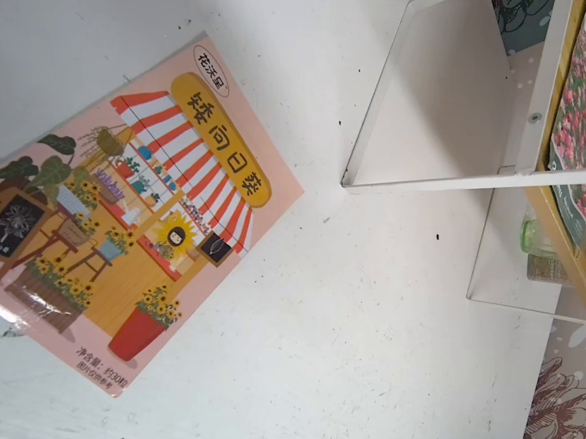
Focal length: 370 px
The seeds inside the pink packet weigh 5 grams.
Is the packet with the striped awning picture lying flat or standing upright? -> Lying flat
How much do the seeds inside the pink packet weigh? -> 5 grams
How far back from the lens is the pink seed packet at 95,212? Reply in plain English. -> About 21.9 cm.
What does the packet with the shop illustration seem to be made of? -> It seems to be made of printed paper or thin card with a glossy surface.
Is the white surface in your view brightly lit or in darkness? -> Brightly lit
